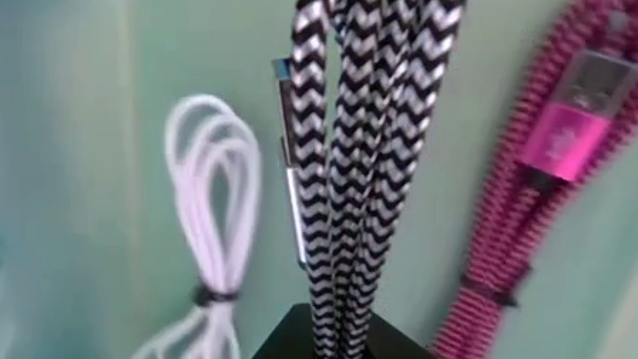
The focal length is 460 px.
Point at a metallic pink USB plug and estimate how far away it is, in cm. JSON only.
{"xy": [598, 80], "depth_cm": 10.7}
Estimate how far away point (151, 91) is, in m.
0.149
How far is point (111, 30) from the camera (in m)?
0.143
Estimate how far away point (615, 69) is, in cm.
10.6
